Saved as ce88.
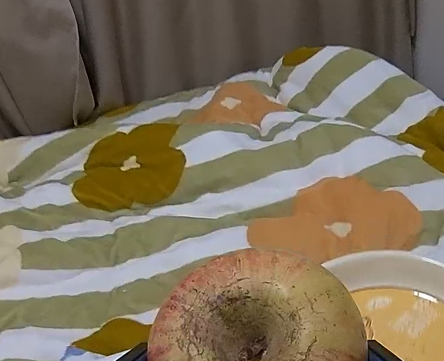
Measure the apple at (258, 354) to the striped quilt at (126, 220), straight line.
71.8 cm
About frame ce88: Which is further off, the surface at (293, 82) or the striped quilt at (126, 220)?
the surface at (293, 82)
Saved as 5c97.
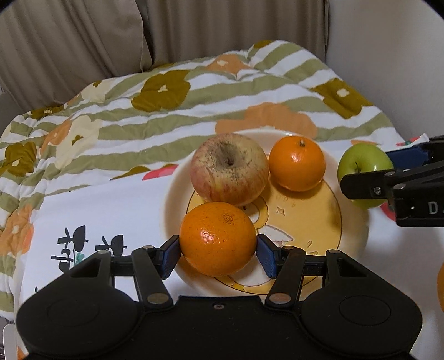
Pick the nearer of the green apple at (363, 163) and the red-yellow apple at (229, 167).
the green apple
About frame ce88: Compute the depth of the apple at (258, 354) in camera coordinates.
11.1 cm
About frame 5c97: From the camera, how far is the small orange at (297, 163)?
18.5 cm
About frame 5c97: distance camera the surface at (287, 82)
62.0 cm
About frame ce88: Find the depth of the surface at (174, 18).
119.6 cm
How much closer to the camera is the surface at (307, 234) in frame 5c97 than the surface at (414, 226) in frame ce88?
45.8 cm
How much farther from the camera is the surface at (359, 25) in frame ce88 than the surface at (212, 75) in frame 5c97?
66.2 cm
